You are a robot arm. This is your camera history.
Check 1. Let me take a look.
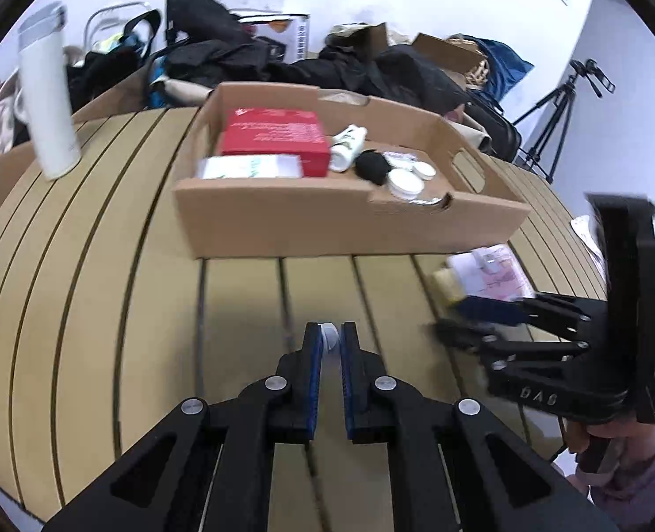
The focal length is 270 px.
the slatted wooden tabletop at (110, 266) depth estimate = 6.4 in.
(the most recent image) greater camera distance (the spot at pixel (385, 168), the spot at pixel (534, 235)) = The spot at pixel (534, 235).
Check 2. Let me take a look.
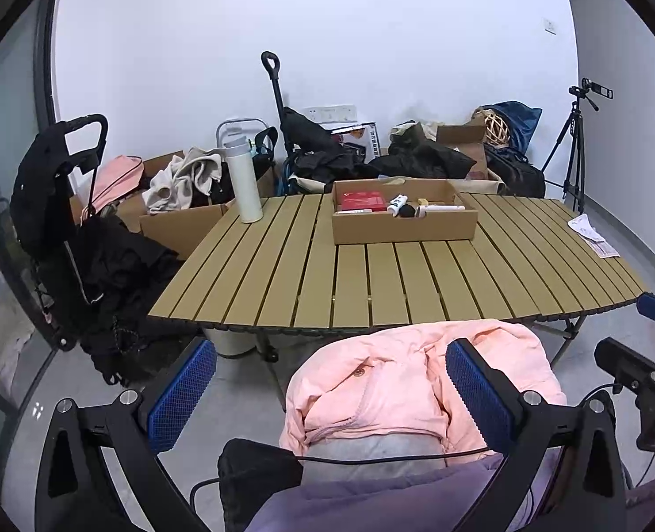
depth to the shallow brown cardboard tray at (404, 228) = 21.0 in.
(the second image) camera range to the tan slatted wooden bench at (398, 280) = 18.0 in.
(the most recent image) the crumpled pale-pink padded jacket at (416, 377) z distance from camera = 10.7 in.
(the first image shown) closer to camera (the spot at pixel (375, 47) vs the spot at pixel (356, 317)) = The spot at pixel (356, 317).
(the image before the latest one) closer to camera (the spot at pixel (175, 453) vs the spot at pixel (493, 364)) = The spot at pixel (175, 453).
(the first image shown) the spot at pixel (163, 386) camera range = 5.1 in.
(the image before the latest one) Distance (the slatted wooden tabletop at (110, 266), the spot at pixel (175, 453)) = 7.3 in.
